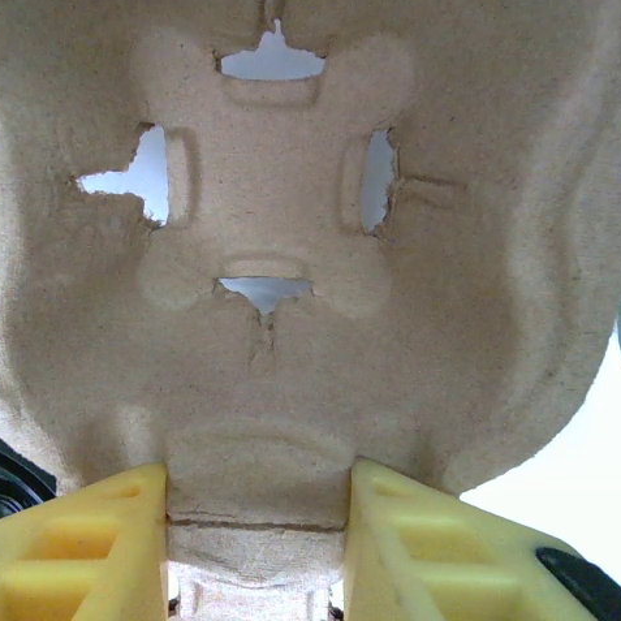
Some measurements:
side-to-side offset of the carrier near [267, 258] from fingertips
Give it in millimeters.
2 millimeters to the right
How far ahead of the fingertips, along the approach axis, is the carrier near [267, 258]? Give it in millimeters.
35 millimeters
